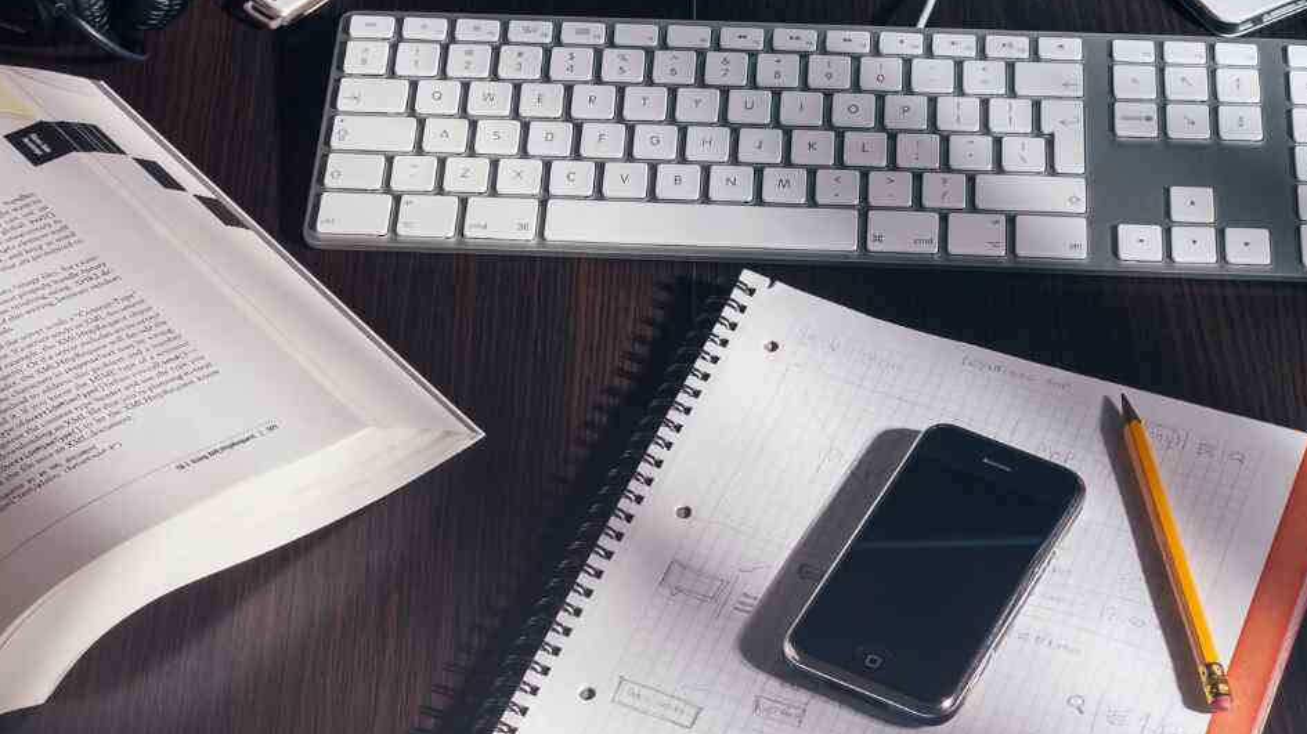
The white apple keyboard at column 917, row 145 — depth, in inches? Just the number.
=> 28.4
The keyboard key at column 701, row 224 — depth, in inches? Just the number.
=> 27.8
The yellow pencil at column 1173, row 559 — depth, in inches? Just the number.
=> 25.1
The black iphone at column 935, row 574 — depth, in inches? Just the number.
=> 24.8
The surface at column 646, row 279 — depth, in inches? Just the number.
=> 27.8
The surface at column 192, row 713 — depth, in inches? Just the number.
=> 24.5
